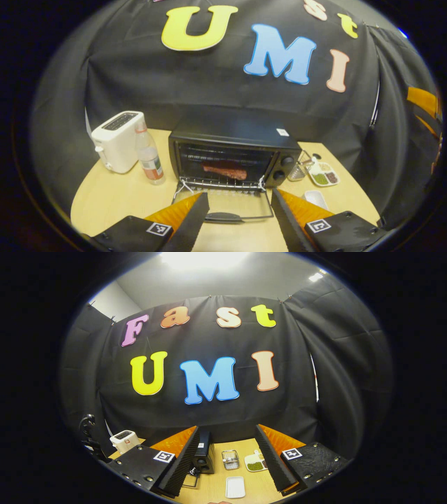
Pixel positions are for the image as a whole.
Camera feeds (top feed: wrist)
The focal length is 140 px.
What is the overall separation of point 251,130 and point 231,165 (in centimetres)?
13.4

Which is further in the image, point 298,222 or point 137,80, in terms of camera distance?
point 137,80

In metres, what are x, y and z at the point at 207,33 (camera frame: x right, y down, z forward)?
(-0.086, -0.482, 0.499)

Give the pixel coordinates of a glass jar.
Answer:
(298, 170)

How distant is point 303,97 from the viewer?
64.5 cm

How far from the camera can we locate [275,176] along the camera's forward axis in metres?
0.361

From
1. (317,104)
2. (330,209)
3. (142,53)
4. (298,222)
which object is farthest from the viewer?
(317,104)

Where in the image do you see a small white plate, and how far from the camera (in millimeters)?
[315, 198], 322 millimeters

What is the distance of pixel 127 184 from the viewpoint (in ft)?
1.148

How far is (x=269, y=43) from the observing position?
1.713ft

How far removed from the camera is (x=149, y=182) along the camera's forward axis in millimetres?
383

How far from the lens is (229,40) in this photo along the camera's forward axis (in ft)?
1.717

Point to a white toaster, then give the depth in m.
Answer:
(118, 140), 0.358 m

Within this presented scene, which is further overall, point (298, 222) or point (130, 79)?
point (130, 79)

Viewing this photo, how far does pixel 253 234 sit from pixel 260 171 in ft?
0.695

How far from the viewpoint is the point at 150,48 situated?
51.5 cm

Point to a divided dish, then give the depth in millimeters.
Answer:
[323,174], 443 millimeters

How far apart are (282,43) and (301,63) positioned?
15.0 cm

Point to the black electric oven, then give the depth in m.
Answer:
[235,135], 0.362 m

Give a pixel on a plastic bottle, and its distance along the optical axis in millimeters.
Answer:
(149, 157), 329 millimeters

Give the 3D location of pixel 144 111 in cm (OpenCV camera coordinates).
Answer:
(-44.0, -9.7, 67.6)

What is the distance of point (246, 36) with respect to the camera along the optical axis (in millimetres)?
513

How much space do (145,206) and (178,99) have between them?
551 mm
